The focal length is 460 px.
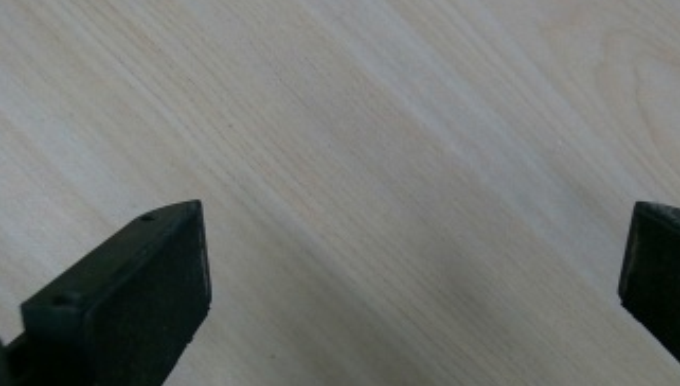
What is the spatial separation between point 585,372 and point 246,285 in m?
0.100

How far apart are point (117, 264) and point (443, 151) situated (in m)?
0.095

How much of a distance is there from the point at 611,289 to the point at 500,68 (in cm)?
7.5

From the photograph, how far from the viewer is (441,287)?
0.425 feet

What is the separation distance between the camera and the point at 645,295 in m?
0.082

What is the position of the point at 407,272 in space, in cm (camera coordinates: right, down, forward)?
(1.9, 2.3, 13.0)

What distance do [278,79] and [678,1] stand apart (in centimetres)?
13.8

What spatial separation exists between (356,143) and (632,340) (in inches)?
3.96

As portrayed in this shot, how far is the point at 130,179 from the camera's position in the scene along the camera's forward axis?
0.130m

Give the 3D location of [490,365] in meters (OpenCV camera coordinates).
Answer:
(0.043, 0.049, 0.127)

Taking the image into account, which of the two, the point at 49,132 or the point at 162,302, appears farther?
the point at 49,132

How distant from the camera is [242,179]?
0.430 ft

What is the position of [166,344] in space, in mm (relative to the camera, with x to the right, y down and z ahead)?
(-28, 24, 76)

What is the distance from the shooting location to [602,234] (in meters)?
0.135

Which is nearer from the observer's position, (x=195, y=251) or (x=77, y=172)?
(x=195, y=251)

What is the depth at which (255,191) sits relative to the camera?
13.1 cm

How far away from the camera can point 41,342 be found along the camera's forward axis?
5.8 cm

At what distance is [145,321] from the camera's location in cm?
7.0

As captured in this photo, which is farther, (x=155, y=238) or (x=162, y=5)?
(x=162, y=5)

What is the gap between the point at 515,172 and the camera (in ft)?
0.445
